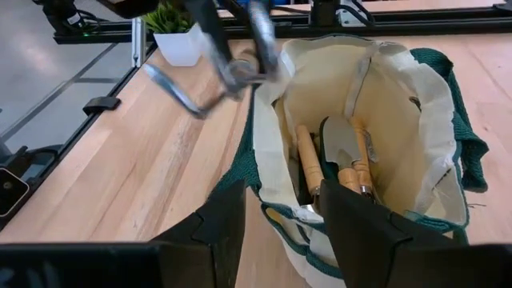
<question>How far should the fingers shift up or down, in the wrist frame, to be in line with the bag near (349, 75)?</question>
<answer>3.1 centimeters up</answer>
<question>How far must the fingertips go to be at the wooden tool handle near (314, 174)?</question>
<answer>~14.6 centimeters</answer>
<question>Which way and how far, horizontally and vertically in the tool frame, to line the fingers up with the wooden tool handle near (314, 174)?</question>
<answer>4.4 centimeters right, 5.7 centimeters down</answer>
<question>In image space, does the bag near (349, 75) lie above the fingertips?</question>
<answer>yes</answer>
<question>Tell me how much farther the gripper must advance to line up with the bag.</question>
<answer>~16.6 centimeters</answer>
